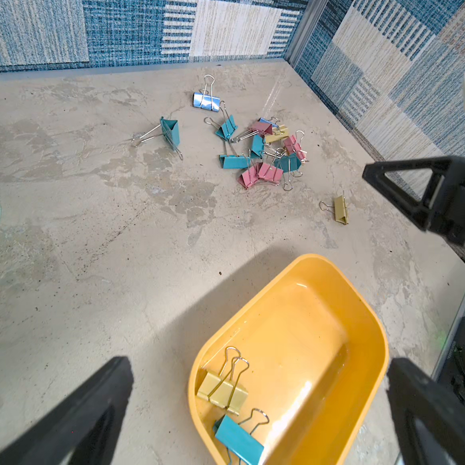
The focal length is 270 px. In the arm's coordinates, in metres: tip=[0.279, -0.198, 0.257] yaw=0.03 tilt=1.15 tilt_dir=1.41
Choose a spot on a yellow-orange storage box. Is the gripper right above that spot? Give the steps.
Yellow-orange storage box: pixel (369, 325)
Going straight down, the gripper lands at: (173, 411)
Error right in the image ≈ 0.232 m
Error up in the image ≈ 0.090 m
Image right, in the arm's axes = (cos(yaw), sin(yaw)) = (cos(0.03), sin(0.03)) = (1.000, 0.030)
Image up, in the arm's axes = (-sin(yaw), cos(yaw)) = (-0.030, 1.000)
Move = error right × image right + error up × image up = 0.232 × (1.000, 0.030) + 0.090 × (-0.030, 1.000) = (0.229, 0.097) m
New position = tip + move = (0.279, -0.198) + (0.229, 0.097) = (0.508, -0.101) m
Length of the move = √(0.229² + 0.097²) = 0.249 m
Lined up (within 0.02 m)? 0.249 ≥ 0.02, so no
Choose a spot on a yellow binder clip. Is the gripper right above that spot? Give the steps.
Yellow binder clip: pixel (222, 390)
Going straight down, the gripper lands at: (173, 411)
Error right in the image ≈ 0.047 m
Error up in the image ≈ 0.019 m
Image right, in the arm's axes = (cos(yaw), sin(yaw)) = (cos(0.03), sin(0.03)) = (1.000, 0.030)
Image up, in the arm's axes = (-sin(yaw), cos(yaw)) = (-0.030, 1.000)
Move = error right × image right + error up × image up = 0.047 × (1.000, 0.030) + 0.019 × (-0.030, 1.000) = (0.046, 0.020) m
New position = tip + move = (0.279, -0.198) + (0.046, 0.020) = (0.325, -0.178) m
Length of the move = √(0.046² + 0.020²) = 0.050 m
Lined up (within 0.02 m)? 0.050 ≥ 0.02, so no
